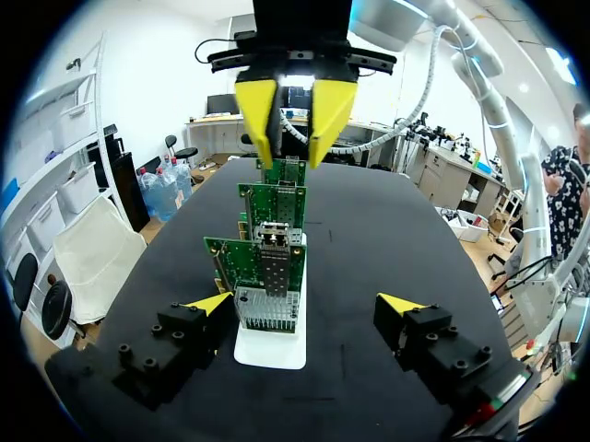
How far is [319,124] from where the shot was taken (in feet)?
0.274

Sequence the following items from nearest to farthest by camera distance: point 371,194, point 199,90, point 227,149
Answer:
point 371,194
point 199,90
point 227,149

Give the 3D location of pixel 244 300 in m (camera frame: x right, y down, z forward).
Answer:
(-0.049, 0.063, 0.148)

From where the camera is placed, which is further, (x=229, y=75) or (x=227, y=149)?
(x=227, y=149)

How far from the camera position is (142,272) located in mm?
238

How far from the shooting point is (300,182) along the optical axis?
0.249 meters

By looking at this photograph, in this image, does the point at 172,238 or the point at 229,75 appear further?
the point at 229,75

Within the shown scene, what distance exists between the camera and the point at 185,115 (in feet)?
6.705

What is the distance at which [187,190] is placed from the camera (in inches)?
66.86

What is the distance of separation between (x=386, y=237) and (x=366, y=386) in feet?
0.933

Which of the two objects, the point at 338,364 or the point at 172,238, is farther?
the point at 172,238

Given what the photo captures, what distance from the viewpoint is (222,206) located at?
410 millimetres

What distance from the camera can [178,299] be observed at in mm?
218

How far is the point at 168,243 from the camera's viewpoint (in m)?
0.299

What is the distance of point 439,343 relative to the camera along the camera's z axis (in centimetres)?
5.3

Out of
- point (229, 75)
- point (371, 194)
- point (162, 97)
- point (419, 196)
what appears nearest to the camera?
point (371, 194)

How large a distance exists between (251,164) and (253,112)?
1.915 ft

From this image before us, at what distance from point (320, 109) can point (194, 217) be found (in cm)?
37.8

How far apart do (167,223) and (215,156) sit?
3.167 meters

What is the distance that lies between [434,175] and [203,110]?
3336 mm

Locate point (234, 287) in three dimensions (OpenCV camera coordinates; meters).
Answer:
(-0.054, 0.049, 0.139)

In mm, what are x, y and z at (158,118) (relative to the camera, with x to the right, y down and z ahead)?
(-1739, -1277, 1555)

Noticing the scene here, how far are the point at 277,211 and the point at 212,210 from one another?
0.278m
